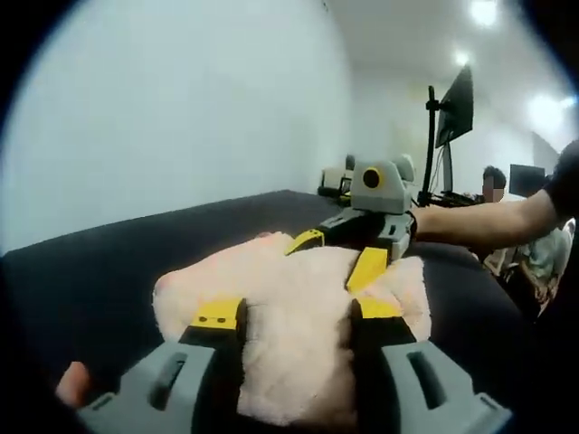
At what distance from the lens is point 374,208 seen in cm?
20.9

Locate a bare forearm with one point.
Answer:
(479, 221)

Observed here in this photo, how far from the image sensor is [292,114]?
77.6 cm

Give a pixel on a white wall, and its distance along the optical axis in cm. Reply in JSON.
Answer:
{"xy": [181, 108], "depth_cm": 33.1}

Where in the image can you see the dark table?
[109,271]

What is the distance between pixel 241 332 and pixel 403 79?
251.5 centimetres

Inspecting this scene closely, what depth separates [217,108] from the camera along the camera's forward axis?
0.430m

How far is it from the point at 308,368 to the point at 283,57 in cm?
92.1

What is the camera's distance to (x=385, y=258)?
139 mm

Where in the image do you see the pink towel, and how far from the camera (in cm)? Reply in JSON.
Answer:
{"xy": [298, 325], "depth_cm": 9.1}

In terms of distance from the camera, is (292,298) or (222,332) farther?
(292,298)

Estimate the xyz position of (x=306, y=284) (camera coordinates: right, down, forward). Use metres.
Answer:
(0.008, 0.043, 0.122)

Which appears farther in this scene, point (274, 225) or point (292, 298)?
point (274, 225)

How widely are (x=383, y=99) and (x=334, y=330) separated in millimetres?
2314

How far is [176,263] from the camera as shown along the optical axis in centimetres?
17.4

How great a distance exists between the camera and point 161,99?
275mm

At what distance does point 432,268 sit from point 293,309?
0.219 m

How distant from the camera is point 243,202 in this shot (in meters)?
0.543

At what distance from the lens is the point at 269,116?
0.639 meters

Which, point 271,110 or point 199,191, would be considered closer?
point 199,191

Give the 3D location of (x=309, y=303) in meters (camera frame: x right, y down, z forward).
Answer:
(0.010, 0.050, 0.106)

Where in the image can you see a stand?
[452,113]
